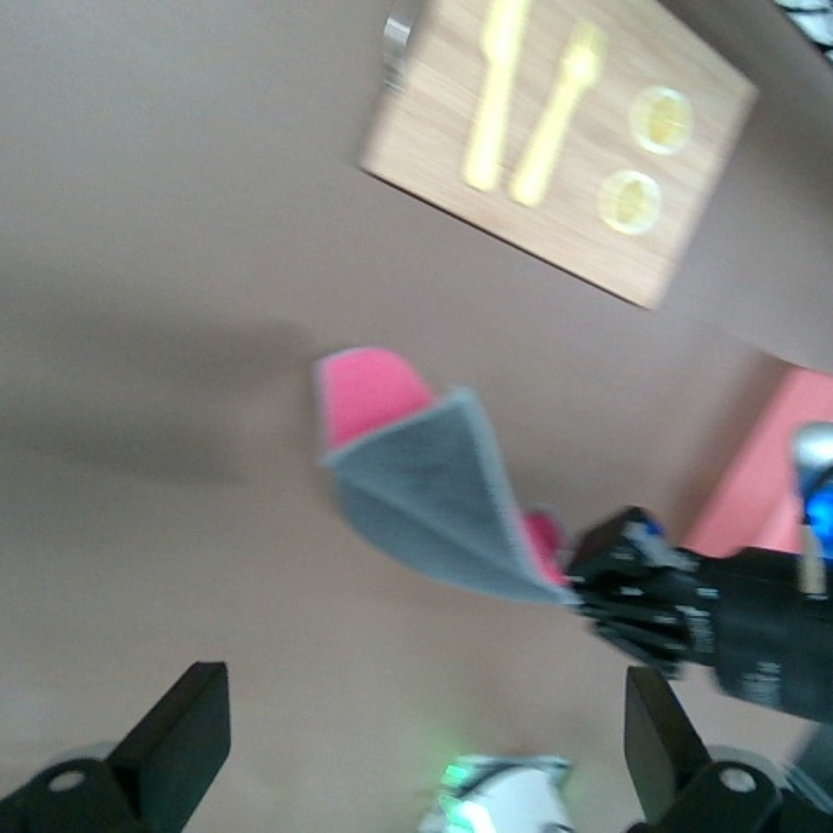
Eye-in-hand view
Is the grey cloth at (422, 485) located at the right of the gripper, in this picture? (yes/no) No
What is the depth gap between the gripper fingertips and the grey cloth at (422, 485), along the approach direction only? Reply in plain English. Along where the gripper points, the separation between its tips and the grey cloth at (422, 485) is 0.297m.
